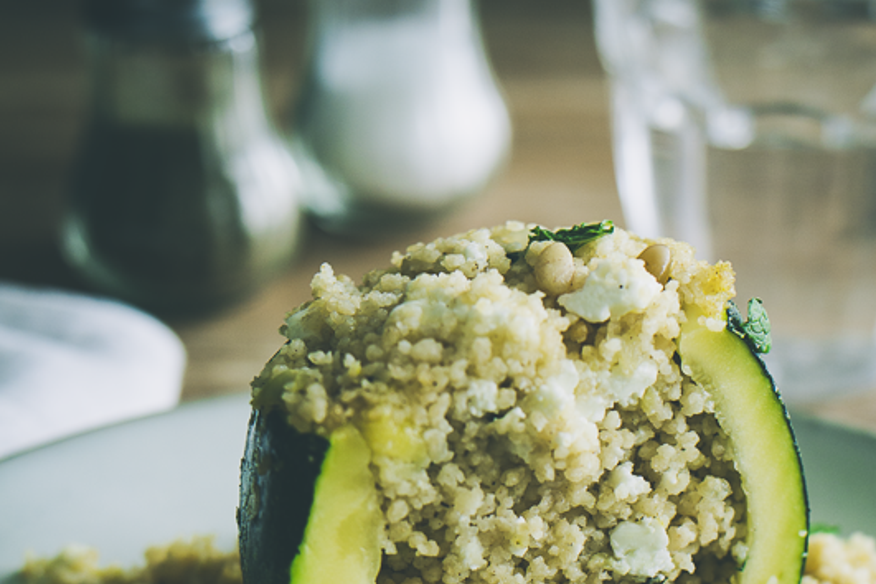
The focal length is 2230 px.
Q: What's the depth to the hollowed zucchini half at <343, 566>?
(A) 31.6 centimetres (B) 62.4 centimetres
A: A
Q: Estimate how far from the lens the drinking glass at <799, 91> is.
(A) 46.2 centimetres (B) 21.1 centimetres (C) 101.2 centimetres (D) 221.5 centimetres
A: A
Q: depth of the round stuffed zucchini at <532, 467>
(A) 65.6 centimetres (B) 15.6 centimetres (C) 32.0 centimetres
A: C
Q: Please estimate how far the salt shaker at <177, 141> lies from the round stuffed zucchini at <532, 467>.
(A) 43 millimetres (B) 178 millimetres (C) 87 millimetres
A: B
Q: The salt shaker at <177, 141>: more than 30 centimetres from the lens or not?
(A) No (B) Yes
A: B
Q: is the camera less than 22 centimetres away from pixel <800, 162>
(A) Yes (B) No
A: B
